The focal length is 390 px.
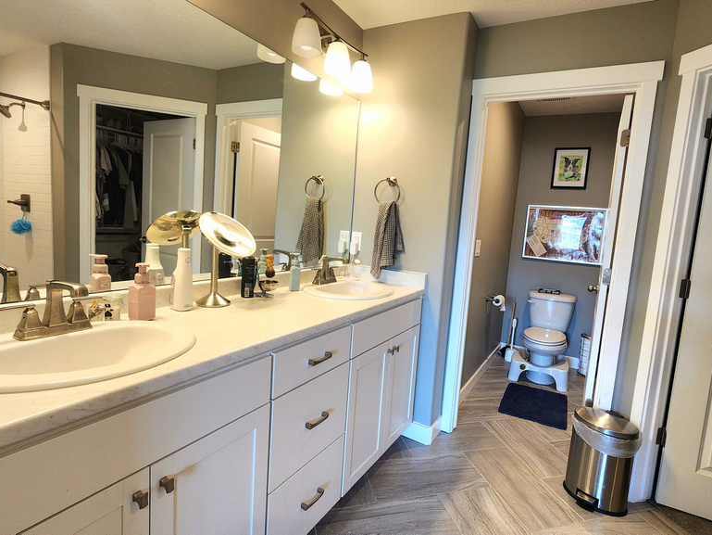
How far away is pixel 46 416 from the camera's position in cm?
71

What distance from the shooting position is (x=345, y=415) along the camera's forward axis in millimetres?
1603

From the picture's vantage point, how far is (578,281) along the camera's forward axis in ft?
11.8

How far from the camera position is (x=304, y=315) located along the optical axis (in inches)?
57.4

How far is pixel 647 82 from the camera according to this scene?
1.75 meters

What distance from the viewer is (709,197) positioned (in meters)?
1.59

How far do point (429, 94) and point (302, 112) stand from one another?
70cm

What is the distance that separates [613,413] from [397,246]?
140 centimetres

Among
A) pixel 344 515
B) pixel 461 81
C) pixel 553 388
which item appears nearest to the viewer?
pixel 344 515

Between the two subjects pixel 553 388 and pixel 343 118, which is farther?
pixel 553 388

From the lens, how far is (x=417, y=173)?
2.18 meters

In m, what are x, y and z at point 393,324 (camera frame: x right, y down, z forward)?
(0.19, 0.28, 1.89)

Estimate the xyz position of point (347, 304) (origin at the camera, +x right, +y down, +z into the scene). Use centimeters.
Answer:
(-3, 16, 168)

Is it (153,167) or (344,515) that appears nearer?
(153,167)

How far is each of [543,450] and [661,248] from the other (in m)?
1.34

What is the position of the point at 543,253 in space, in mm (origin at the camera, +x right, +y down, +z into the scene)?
(1853, -136, 3721)

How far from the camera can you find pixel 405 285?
89.1 inches

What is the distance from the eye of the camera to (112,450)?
82cm

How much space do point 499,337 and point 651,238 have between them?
236 cm

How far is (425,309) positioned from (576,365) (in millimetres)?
2291

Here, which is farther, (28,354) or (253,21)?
(253,21)

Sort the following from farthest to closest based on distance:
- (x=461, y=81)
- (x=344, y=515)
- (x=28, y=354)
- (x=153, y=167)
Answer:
(x=461, y=81)
(x=344, y=515)
(x=153, y=167)
(x=28, y=354)

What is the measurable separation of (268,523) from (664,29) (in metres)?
2.59
